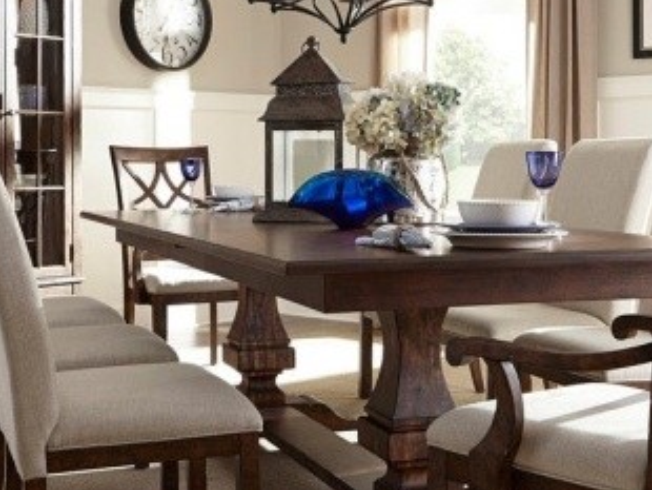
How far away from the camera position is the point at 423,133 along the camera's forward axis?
2.99 metres

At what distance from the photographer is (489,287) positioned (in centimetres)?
229

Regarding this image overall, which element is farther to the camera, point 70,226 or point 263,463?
point 70,226

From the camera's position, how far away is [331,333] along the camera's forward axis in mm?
6599

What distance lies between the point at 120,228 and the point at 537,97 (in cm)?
296

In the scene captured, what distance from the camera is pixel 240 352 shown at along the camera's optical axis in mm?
3837

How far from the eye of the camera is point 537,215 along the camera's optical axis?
8.60 ft

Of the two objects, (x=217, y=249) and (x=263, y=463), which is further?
(x=263, y=463)

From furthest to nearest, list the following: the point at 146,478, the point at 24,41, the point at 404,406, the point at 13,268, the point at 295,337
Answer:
the point at 295,337
the point at 24,41
the point at 146,478
the point at 404,406
the point at 13,268

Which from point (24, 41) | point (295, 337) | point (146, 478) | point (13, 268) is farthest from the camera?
point (295, 337)

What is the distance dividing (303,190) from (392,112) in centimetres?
31

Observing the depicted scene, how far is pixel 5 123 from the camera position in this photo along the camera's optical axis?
17.4 feet

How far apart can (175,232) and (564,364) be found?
135 cm

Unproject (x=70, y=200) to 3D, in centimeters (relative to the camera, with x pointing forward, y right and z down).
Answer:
(553, -113, -20)

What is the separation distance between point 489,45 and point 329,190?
12.3 feet

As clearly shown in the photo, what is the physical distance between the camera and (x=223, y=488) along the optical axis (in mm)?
3393

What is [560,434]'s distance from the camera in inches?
79.3

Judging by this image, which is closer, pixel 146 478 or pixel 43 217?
pixel 146 478

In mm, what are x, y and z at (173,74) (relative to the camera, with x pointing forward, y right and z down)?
(6681, -814, -907)

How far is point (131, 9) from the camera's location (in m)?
6.39

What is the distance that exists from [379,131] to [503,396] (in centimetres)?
106

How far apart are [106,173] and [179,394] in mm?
4003

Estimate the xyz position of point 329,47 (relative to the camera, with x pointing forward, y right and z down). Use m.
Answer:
(7.10, 0.02, -1.11)
